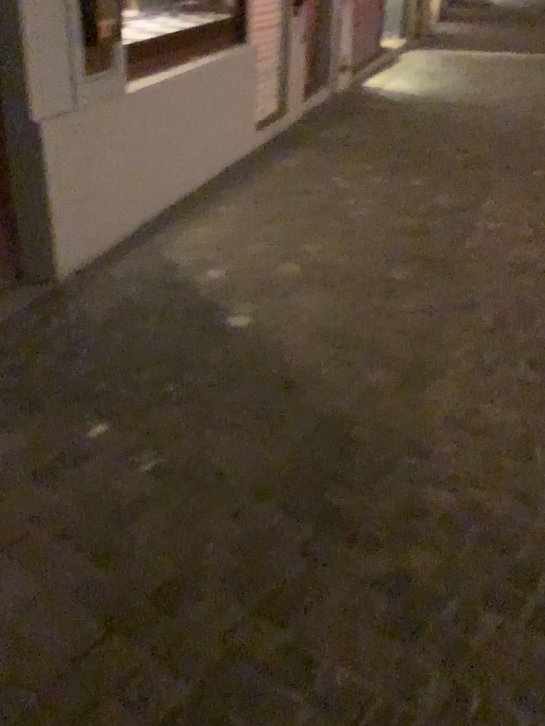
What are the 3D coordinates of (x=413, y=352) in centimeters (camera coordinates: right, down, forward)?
(51, -4, 290)

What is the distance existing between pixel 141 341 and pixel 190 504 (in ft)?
3.04

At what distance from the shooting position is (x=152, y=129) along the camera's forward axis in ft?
12.7

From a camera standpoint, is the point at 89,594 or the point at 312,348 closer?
the point at 89,594

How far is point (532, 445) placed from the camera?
2.39m

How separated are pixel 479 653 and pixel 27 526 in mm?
1081

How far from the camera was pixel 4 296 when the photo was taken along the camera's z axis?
9.98 feet

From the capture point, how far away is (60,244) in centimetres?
327

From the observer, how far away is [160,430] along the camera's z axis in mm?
2340

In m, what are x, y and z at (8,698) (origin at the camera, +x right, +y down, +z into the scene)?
(-0.50, 0.63, 1.48)

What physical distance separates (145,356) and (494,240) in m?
2.18

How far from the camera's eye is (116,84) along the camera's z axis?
3405 millimetres

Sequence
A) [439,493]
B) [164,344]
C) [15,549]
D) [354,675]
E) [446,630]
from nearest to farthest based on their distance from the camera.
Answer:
[354,675]
[446,630]
[15,549]
[439,493]
[164,344]

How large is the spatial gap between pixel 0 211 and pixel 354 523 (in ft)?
6.20

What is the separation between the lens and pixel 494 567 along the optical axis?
1888mm

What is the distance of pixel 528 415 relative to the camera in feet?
8.38

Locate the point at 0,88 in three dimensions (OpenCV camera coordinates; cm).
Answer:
(-98, -99, 290)

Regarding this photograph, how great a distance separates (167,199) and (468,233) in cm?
158

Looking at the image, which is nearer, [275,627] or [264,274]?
[275,627]

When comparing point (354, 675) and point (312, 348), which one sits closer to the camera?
point (354, 675)

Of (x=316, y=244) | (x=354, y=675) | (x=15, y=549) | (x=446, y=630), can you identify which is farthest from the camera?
(x=316, y=244)

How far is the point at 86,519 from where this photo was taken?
1955 millimetres

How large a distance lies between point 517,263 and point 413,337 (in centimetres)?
111
